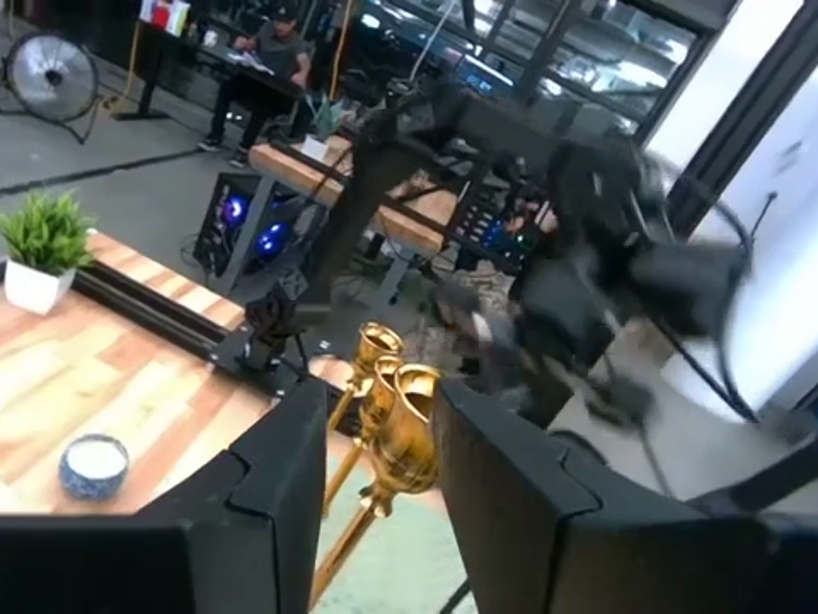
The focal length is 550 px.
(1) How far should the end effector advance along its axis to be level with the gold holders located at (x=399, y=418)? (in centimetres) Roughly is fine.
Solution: 4
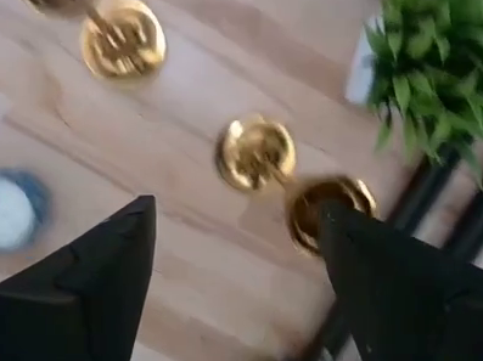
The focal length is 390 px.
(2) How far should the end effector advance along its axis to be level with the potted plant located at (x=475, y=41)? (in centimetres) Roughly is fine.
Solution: 9
